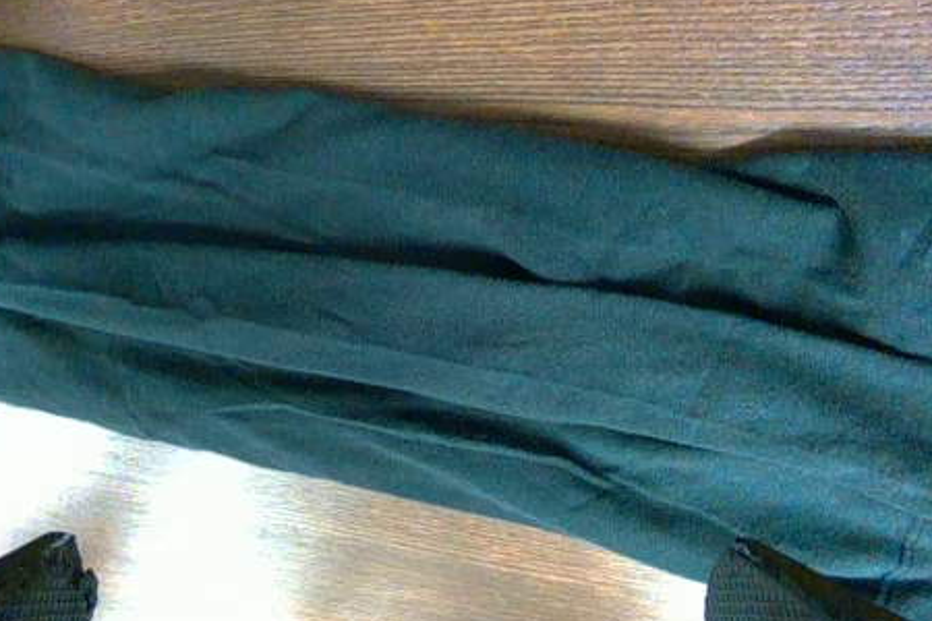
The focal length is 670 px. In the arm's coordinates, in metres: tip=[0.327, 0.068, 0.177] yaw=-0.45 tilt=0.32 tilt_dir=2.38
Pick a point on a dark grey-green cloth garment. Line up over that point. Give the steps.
Dark grey-green cloth garment: pixel (645, 355)
Where the gripper would land: (543, 269)
Error right in the picture ≈ 0.041 m
Error up in the picture ≈ -0.028 m
Picture right, in the arm's axes = (cos(yaw), sin(yaw)) = (cos(-0.45), sin(-0.45)) = (0.900, -0.435)
Picture up, in the arm's axes = (-sin(yaw), cos(yaw)) = (0.435, 0.900)
Move = error right * picture right + error up * picture up = 0.041 * (0.900, -0.435) + (-0.028) * (0.435, 0.900) = (0.025, -0.043) m
Target = tip + move = (0.327, 0.068) + (0.025, -0.043) = (0.352, 0.025) m
Distance to move = sqrt(0.025^2 + (-0.043)^2) = 0.050 m
Lined up already (within 0.02 m)? 0.050 >= 0.02, so no
